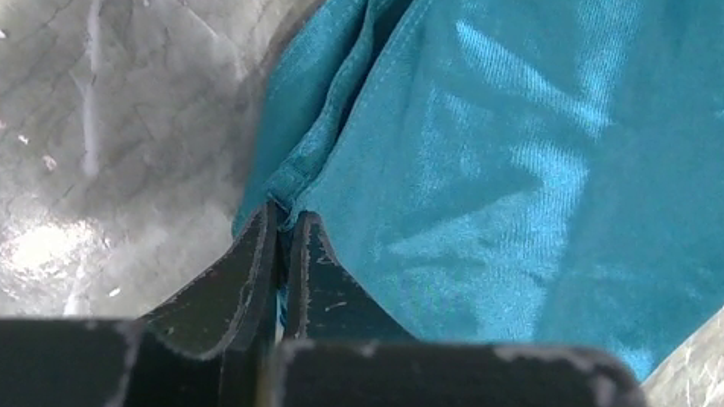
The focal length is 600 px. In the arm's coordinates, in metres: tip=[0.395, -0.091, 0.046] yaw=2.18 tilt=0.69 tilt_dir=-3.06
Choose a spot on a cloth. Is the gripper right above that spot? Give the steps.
Cloth: pixel (536, 120)
Spot straight below the gripper: (256, 183)
Gap right in the picture: about 0.102 m
Gap up in the picture: about 0.010 m
Picture right, in the arm's axes = (cos(yaw), sin(yaw)) = (cos(2.18), sin(2.18)) = (-0.572, 0.820)
Picture up, in the arm's axes = (-sin(yaw), cos(yaw)) = (-0.820, -0.572)
Move = gap right * picture right + gap up * picture up = 0.102 * (-0.572, 0.820) + 0.010 * (-0.820, -0.572) = (-0.067, 0.078) m
Goal = tip + move = (0.395, -0.091) + (-0.067, 0.078) = (0.328, -0.013) m
Distance to move = sqrt((-0.067)^2 + 0.078^2) = 0.103 m
Lined up (within 0.02 m)? 0.103 >= 0.02, so no
